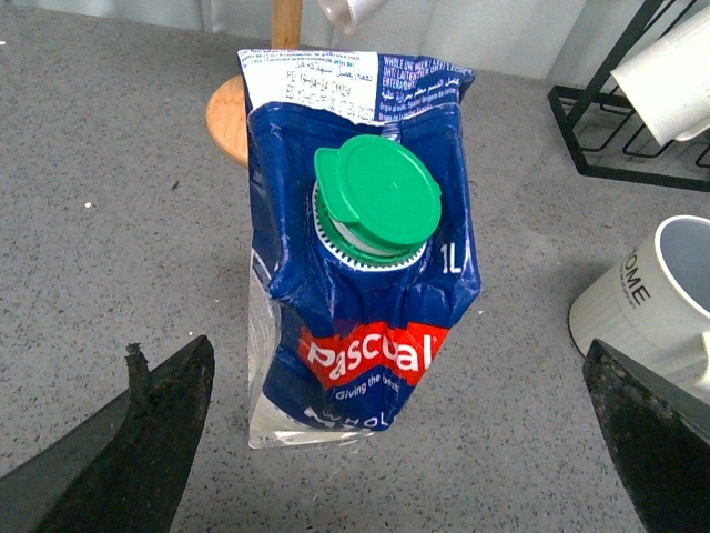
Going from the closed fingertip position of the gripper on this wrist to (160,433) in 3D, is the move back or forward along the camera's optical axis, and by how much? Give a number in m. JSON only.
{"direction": "back", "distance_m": 0.025}

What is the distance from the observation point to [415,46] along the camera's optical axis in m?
0.495

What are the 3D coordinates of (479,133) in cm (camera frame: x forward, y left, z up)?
(45.2, -12.9, 14.2)

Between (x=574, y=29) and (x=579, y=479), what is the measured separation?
0.483 meters

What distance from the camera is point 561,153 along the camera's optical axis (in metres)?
0.459

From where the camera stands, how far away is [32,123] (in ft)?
1.153

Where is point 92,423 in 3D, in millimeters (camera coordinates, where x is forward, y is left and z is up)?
(70, 42, -24)

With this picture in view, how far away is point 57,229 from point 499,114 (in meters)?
0.426

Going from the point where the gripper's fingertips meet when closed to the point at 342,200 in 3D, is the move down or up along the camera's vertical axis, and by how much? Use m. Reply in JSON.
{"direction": "up", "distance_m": 0.034}

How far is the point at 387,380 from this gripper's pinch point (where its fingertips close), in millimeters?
31

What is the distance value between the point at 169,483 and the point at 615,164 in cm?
51.0

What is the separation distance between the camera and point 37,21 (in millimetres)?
422

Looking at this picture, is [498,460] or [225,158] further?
[225,158]

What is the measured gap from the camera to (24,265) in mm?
285

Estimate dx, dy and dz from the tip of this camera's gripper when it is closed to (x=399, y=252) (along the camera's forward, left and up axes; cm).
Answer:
(0.5, -0.1, 2.3)

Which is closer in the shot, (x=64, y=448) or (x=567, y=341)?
(x=64, y=448)

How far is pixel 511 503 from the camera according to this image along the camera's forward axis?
10.29 inches

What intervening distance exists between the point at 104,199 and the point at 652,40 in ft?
1.657

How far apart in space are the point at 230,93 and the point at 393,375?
352mm

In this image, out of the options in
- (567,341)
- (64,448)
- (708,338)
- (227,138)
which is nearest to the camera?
(64,448)

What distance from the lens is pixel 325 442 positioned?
0.260 metres

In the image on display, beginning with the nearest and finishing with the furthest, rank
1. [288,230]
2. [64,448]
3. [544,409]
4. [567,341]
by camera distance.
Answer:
[64,448] → [288,230] → [544,409] → [567,341]

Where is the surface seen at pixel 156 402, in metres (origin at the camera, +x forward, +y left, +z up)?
(0.076, 0.034, -0.022)

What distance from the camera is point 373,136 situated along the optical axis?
0.111 metres

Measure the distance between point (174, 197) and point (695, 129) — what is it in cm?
45.3

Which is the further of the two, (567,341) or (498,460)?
(567,341)

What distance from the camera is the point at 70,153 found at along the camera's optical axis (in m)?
0.342
